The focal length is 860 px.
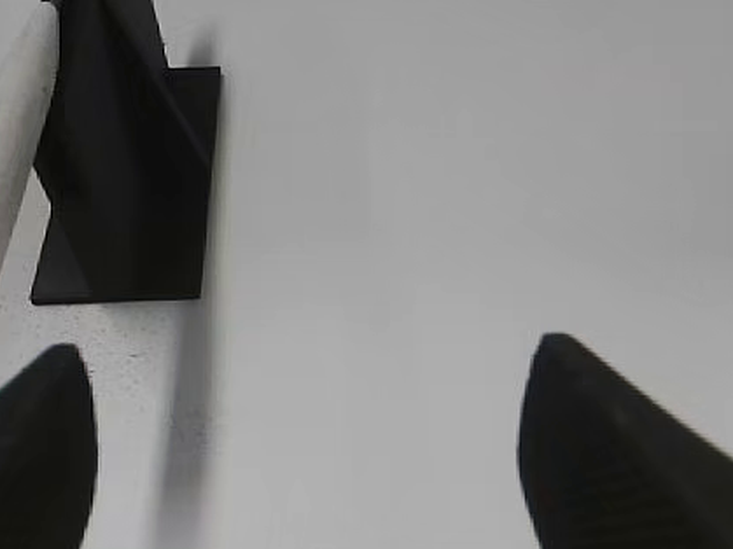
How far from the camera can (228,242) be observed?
0.41 meters

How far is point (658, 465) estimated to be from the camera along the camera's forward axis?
0.09m

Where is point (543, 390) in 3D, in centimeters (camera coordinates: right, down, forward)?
(2.3, 1.5, 11.4)

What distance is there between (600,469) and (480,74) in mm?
404

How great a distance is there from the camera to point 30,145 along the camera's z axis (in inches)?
10.43

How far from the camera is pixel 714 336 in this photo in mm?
379

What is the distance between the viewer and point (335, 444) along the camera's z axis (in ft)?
1.15

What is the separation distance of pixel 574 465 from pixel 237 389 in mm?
275

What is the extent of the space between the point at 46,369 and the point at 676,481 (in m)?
0.07

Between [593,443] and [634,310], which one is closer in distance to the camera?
[593,443]

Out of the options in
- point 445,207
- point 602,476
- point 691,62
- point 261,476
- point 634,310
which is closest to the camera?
point 602,476

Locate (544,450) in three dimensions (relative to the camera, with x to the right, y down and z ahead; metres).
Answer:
(0.023, 0.023, 0.114)

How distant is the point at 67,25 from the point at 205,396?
160 millimetres

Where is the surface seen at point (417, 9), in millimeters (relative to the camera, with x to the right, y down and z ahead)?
(30, -159, 511)

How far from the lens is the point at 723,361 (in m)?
0.37

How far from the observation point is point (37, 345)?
38.0 centimetres

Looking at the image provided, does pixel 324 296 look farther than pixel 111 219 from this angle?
Yes

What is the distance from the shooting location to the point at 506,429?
1.166 ft

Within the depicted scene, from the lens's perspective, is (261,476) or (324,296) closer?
(261,476)

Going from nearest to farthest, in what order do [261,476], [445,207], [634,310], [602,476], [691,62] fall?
[602,476]
[261,476]
[634,310]
[445,207]
[691,62]

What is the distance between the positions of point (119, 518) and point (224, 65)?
0.26m

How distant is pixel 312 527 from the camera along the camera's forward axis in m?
0.33

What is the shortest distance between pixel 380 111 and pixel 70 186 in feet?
0.62
